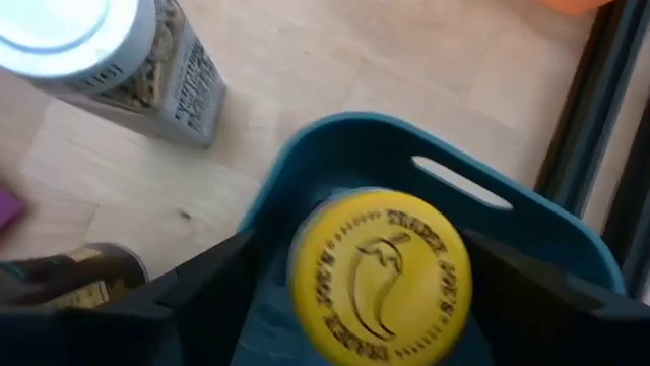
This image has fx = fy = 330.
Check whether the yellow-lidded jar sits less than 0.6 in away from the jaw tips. No.
